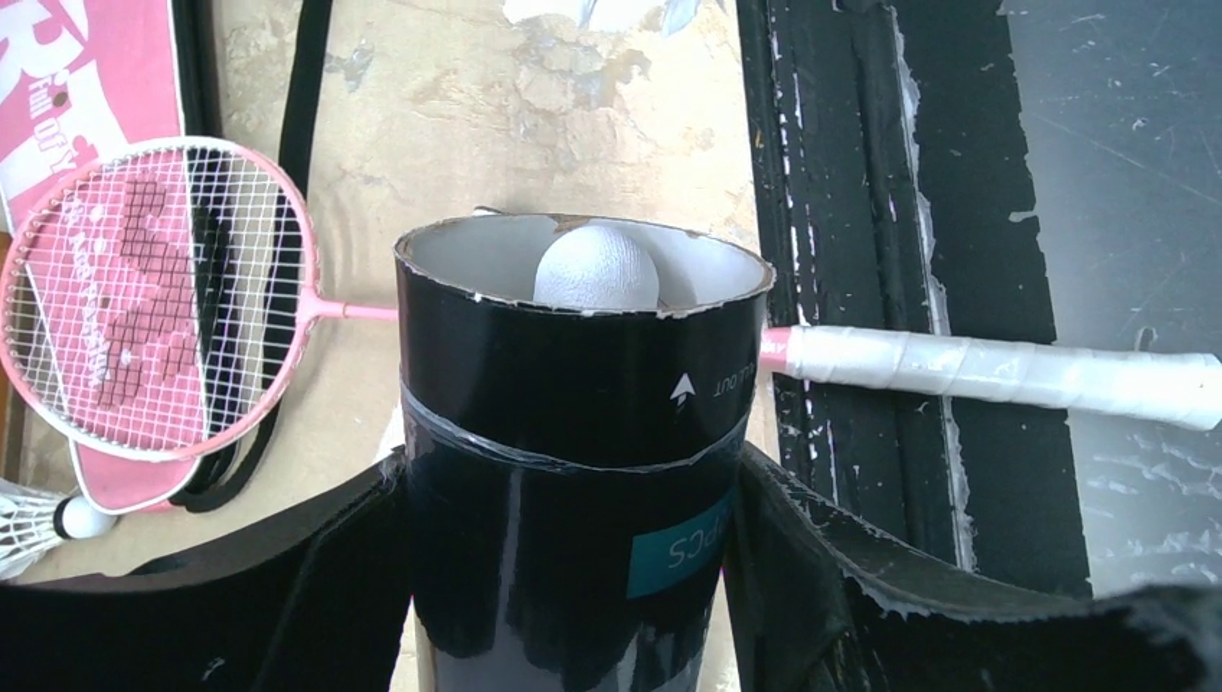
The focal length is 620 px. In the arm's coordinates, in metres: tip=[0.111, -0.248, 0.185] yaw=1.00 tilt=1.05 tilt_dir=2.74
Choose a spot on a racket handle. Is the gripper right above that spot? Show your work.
Racket handle: at (1139, 385)
Spot straight below the gripper: (587, 456)
Gap right in the picture ≈ 0.181 m
Gap up in the picture ≈ 0.029 m
Picture right, in the arm's axes = (cos(yaw), sin(yaw)) = (cos(1.00), sin(1.00)) = (0.540, 0.841)
Picture up, in the arm's axes = (-sin(yaw), cos(yaw)) = (-0.841, 0.540)
Move = gap right × picture right + gap up × picture up = 0.181 × (0.540, 0.841) + 0.029 × (-0.841, 0.540) = (0.073, 0.168) m
New position = tip + move = (0.111, -0.248) + (0.073, 0.168) = (0.184, -0.080) m
Distance to move = √(0.073² + 0.168²) = 0.183 m
Lined up (within 0.02 m)? 0.183 ≥ 0.02, so no
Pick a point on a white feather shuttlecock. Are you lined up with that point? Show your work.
White feather shuttlecock: at (48, 519)
Spot straight below the gripper: (587, 456)
Gap right in the picture ≈ -0.390 m
Gap up in the picture ≈ -0.033 m
Picture right, in the arm's axes = (cos(yaw), sin(yaw)) = (cos(1.00), sin(1.00)) = (0.540, 0.841)
Picture up, in the arm's axes = (-sin(yaw), cos(yaw)) = (-0.841, 0.540)
Move = gap right × picture right + gap up × picture up = -0.390 × (0.540, 0.841) + (-0.033) × (-0.841, 0.540) = (-0.183, -0.346) m
New position = tip + move = (0.111, -0.248) + (-0.183, -0.346) = (-0.072, -0.594) m
Distance to move = √((-0.183)² + (-0.346)²) = 0.391 m
Lined up (within 0.02 m)? 0.391 ≥ 0.02, so no
